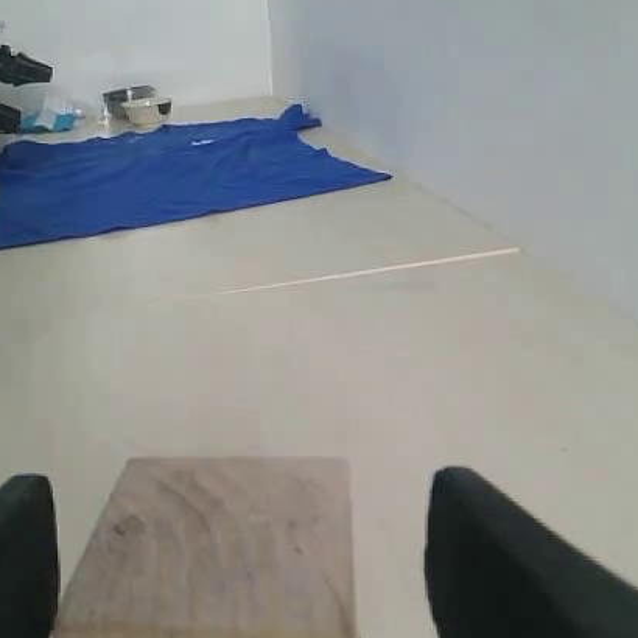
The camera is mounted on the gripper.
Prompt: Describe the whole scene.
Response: A pale flat surface stretches back to light-coloured walls, with a wooden block between two dark gripper fingers in the foreground. A blue cloth lies spread out further back, and behind it are a bowl-like container and some other small items. A thin pale line runs across the surface in the middle.

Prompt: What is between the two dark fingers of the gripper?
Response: A wooden block

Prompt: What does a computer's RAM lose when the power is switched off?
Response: The data stored in it

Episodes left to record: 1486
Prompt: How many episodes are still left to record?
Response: There are 1486 episodes left to record.

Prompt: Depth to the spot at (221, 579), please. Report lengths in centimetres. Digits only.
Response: 10.3

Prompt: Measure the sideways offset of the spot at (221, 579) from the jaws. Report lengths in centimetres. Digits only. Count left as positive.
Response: 0.3

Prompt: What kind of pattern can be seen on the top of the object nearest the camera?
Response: Wavy wood grain

